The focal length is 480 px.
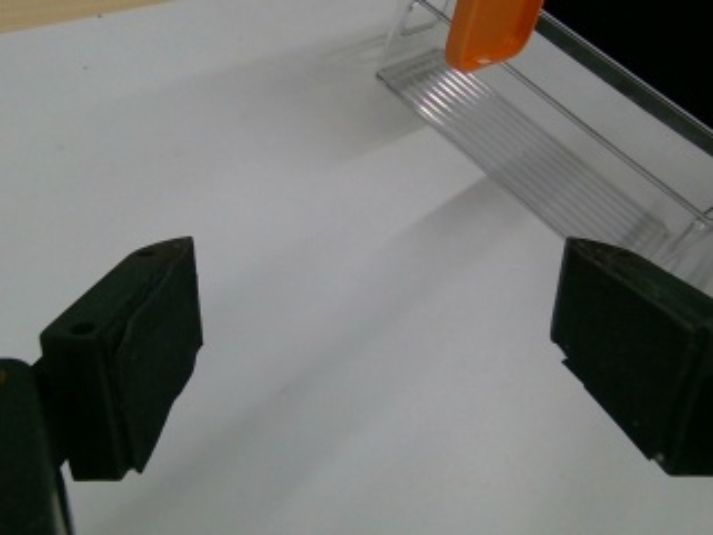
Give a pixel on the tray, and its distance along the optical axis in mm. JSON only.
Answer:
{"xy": [567, 143], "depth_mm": 412}

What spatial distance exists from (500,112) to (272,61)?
19.2 centimetres

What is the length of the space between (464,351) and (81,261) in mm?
206

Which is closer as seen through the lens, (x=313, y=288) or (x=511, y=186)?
(x=313, y=288)

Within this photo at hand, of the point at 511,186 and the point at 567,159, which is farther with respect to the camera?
the point at 567,159

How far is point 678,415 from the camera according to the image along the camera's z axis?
0.073 m

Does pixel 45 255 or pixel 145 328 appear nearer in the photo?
pixel 145 328

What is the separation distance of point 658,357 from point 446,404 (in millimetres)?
181

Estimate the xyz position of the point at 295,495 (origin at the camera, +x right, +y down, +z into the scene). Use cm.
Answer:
(-2.6, 9.7, 20.4)

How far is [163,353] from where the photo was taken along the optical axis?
80 millimetres

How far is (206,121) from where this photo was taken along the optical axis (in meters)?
0.314

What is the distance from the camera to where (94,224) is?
9.83 inches

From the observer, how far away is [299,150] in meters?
0.323

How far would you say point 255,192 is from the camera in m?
0.292

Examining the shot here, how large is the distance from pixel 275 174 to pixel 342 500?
0.627 ft

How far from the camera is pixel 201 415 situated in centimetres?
21.2

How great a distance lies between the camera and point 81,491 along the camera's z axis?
0.183 meters

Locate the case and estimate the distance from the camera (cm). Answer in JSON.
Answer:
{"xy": [486, 27], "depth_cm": 25.1}

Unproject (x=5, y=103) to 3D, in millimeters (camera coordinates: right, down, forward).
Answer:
(-207, -97, 277)
